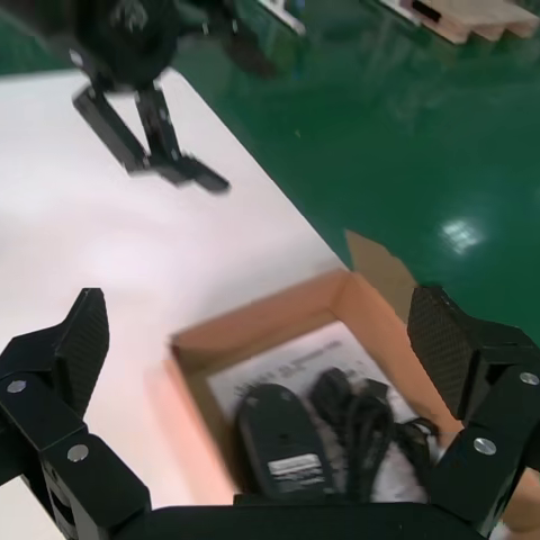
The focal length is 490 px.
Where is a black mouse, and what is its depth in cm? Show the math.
Position in the image: (280, 437)
Endpoints: (246, 456), (316, 432)
Size in pixels = √((316 − 246)² + (456 − 432)²) = 74 px
True size ≈ 5.4 cm
Distance from the camera = focal length × true size / size in pixels = 490 × 5.4 / 74 = 35.8 cm
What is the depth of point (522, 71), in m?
2.874
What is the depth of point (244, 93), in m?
2.268
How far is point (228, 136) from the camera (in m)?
0.628
